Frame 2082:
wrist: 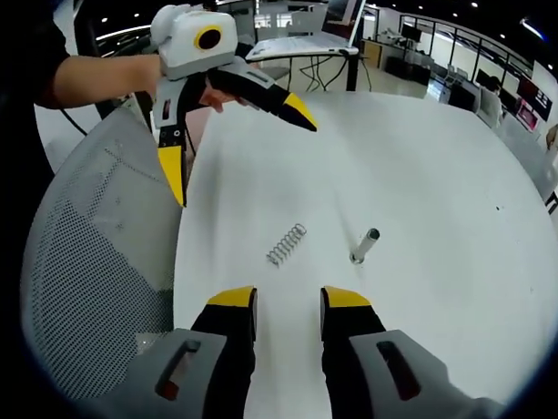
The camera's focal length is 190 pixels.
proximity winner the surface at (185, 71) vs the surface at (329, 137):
The surface at (185, 71)
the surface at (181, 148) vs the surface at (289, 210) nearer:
The surface at (181, 148)
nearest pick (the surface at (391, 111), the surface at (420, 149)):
The surface at (420, 149)
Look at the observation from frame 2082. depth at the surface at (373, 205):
9 inches
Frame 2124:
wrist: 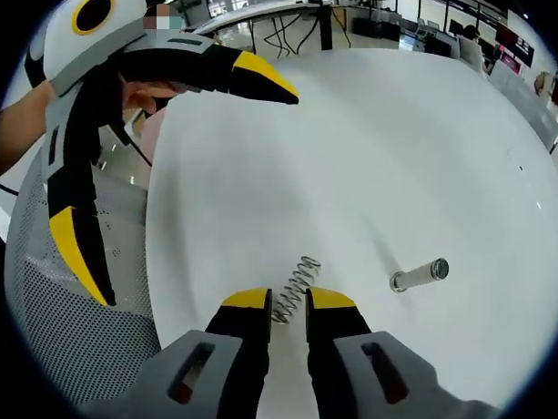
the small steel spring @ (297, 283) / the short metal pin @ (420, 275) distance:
3 inches
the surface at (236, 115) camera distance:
10 inches
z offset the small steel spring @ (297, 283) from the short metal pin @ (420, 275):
2 inches
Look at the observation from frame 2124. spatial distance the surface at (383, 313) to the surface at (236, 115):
11 inches
